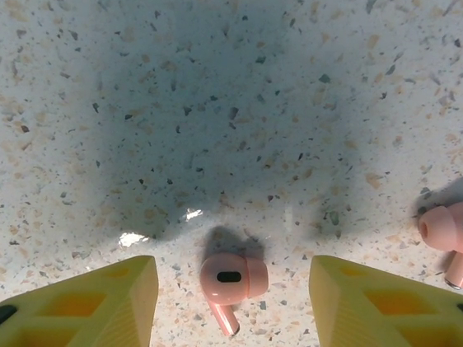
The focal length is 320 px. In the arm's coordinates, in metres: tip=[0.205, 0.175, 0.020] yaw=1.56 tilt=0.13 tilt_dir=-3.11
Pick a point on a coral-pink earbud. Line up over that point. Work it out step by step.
Coral-pink earbud: pixel (231, 277)
Spot straight below the gripper: (233, 265)
Gap right in the picture ≈ 0.000 m
Gap up in the picture ≈ -0.003 m
Picture right, in the arm's axes = (cos(yaw), sin(yaw)) = (cos(1.56), sin(1.56)) = (0.011, 1.000)
Picture up, in the arm's axes = (-sin(yaw), cos(yaw)) = (-1.000, 0.011)
Move = gap right * picture right + gap up * picture up = 0.000 * (0.011, 1.000) + (-0.003) * (-1.000, 0.011) = (0.003, 0.000) m
Goal = tip + move = (0.205, 0.175) + (0.003, 0.000) = (0.208, 0.175) m
Distance to move = sqrt(0.003^2 + 0.000^2) = 0.003 m
Already lined up (within 0.02 m)? 0.003 < 0.02, so yes
